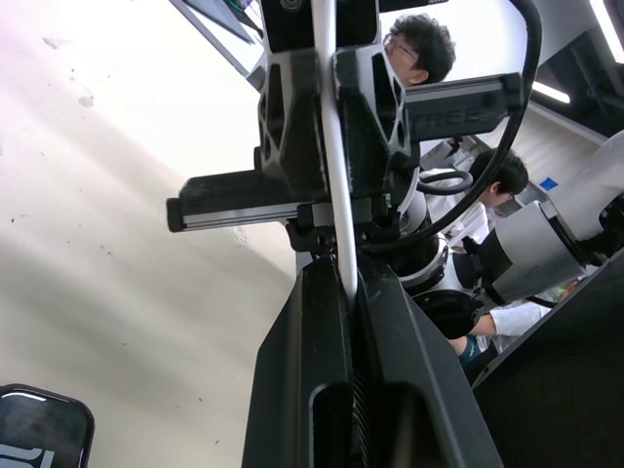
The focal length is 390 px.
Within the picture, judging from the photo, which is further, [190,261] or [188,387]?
[190,261]

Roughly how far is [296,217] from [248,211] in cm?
1.7

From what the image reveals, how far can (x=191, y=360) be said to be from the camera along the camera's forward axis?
206mm

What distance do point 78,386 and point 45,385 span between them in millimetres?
12

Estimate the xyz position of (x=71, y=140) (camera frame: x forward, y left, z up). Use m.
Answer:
(0.234, 0.144, 0.057)

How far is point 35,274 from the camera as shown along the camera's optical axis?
0.167 metres

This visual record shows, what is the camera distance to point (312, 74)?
0.229 feet

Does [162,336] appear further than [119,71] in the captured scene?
No

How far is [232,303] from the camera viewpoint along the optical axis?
0.861ft

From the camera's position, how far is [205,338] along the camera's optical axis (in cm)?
22.3

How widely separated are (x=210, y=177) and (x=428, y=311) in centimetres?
22.6

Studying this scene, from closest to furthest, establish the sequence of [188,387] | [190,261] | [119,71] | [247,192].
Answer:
[247,192], [188,387], [190,261], [119,71]

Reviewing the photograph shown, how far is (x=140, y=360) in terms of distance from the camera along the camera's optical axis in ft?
0.598

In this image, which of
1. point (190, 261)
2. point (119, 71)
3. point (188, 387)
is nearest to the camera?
point (188, 387)

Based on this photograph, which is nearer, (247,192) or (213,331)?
(247,192)

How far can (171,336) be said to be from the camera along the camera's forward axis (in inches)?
8.05

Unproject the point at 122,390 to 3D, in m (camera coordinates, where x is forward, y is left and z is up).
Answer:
(0.166, 0.080, -0.067)

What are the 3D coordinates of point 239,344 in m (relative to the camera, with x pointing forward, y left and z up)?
(0.243, 0.043, -0.069)

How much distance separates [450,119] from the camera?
4.88 inches

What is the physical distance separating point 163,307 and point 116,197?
0.251ft

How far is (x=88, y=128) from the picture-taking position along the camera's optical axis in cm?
25.3

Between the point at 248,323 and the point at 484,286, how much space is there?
0.604 ft

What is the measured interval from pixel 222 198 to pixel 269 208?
0.056 ft
